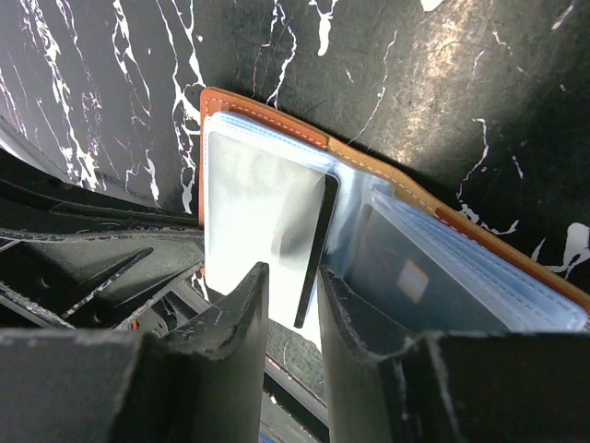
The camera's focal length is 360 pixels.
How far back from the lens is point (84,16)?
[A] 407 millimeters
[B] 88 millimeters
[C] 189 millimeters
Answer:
[C]
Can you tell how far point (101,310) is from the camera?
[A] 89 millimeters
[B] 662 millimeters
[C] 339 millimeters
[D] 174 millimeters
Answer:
[D]
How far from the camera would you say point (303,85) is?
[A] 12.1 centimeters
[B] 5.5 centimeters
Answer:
[A]
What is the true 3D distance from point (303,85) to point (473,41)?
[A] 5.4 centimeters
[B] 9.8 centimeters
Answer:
[A]
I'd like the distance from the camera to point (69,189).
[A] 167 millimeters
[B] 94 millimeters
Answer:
[A]
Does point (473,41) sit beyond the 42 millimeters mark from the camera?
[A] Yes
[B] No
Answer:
[A]
